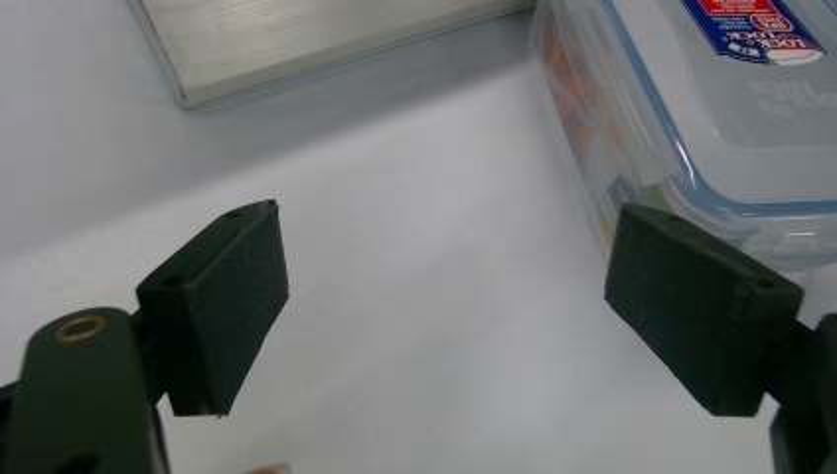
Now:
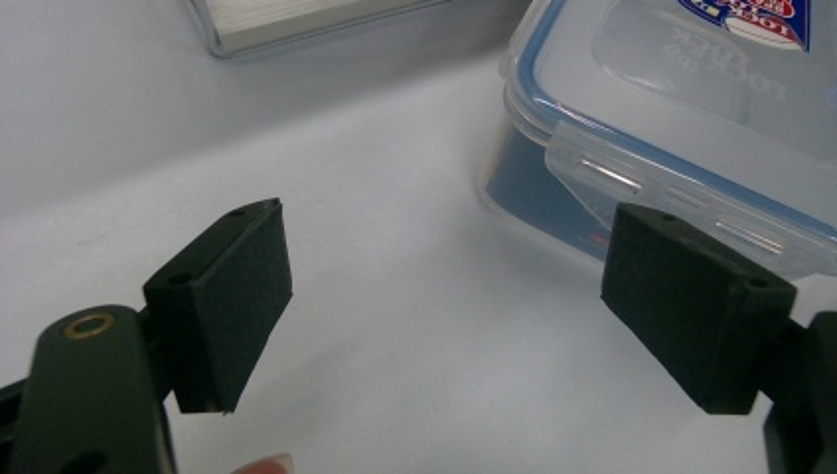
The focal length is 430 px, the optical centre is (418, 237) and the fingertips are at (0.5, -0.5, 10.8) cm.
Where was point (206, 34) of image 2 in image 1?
[173, 89]
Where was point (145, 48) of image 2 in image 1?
[118, 104]
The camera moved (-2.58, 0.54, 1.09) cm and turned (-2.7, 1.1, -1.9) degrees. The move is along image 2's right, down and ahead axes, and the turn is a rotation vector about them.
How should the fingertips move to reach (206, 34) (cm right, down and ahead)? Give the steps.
Same point in image 1: (173, 89)
Lens distortion: small
With the camera's turn undone = (173, 89) rotated by (2.7, -1.1, 1.9) degrees = (163, 56)
Parallax in x = 163 - 206 = -43 px
Pixels from centre = 163 - 418 = -255 px
Depth = (focal length · move right - pixels from centre · move ahead) / parallax = (430 · (-2.58) - (-255) · 1.09) / (-43) = (-1109.4 - (-277.95)) / (-43) = -831.45 / (-43) = 19.3 cm
Right of the camera = (x - centre x) · depth / focal length = (206 - 418) · 19.3 / 430 = -9.5 cm
Down from the camera = (y - centre y) · depth / focal length = (34 - 237) · 19.3 / 430 = -9.1 cm
Offset = (right, down, depth) - fingertips = (-9.5, -9.1, 19.3) - (0.5, -0.5, 10.8) = (-10.0, -8.6, 8.5) cm
Would closing now pinch that exact spot? no
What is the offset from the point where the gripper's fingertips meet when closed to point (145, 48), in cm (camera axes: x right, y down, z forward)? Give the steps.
Same point in image 1: (118, 104)
Lens distortion: small
With the camera's turn undone = (118, 104) rotated by (2.7, -1.1, 1.9) degrees = (105, 69)
Parallax in x = 105 - 145 = -40 px
Pixels from centre = 105 - 418 = -313 px
Depth = (focal length · move right - pixels from centre · move ahead) / parallax = (430 · (-2.58) - (-313) · 1.09) / (-40) = (-1109.4 - (-341.17)) / (-40) = -768.23 / (-40) = 19.2 cm
Right of the camera ≈ -12.4 cm
Down from the camera ≈ -8.5 cm
Offset = (right, down, depth) - fingertips = (-12.4, -8.5, 19.2) - (0.5, -0.5, 10.8) = (-12.9, -8.0, 8.4) cm
Would closing now pinch that exact spot? no
